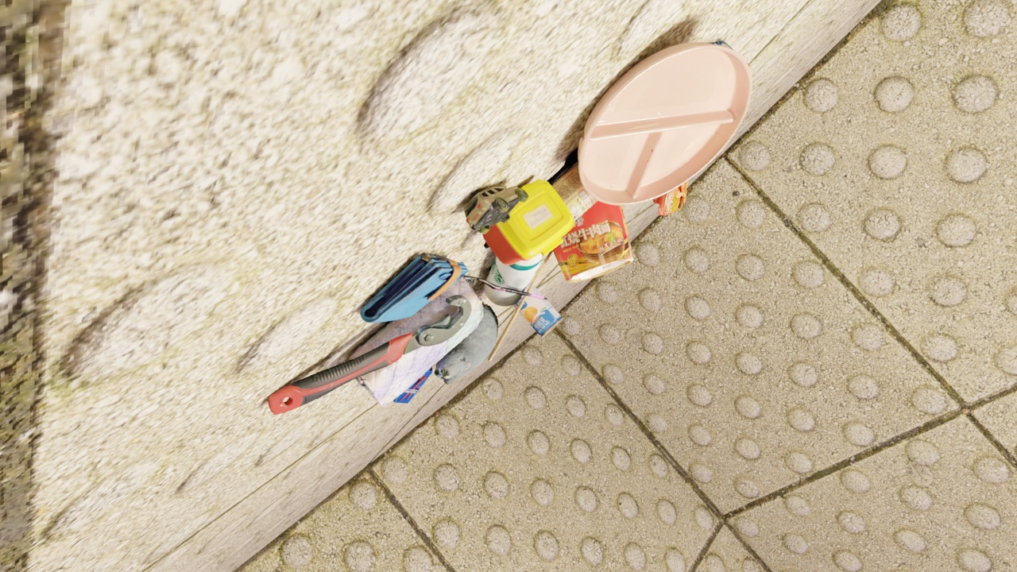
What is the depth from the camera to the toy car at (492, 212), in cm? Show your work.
Opposite edges: (466, 220), (522, 187)
True span parallel to the image plane ≈ 6.9 cm
Span in the image = √((522 - 466)² + (220 - 187)²) = 65 px
Focal length ≈ 730 px
Depth = focal length × true span / span in the image = 730 × 6.9 / 65 = 77.5 cm
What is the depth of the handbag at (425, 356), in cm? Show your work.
Opposite edges: (363, 386), (475, 292)
True span parallel to the image plane ≈ 19.8 cm
Span in the image = √((475 - 363)² + (386 - 292)²) = 146 px
Depth = focal length × true span / span in the image = 730 × 19.8 / 146 = 99.0 cm
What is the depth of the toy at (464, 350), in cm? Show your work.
Opposite edges: (496, 317), (444, 381)
True span parallel to the image plane ≈ 13.8 cm
Span in the image = √((496 - 444)² + (381 - 317)²) = 82 px
Depth = focal length × true span / span in the image = 730 × 13.8 / 82 = 122.9 cm
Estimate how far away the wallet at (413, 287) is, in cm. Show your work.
Opposite edges: (367, 322), (450, 259)
True span parallel to the image plane ≈ 12.0 cm
Span in the image = √((450 - 367)² + (322 - 259)²) = 104 px
Depth = focal length × true span / span in the image = 730 × 12.0 / 104 = 84.2 cm
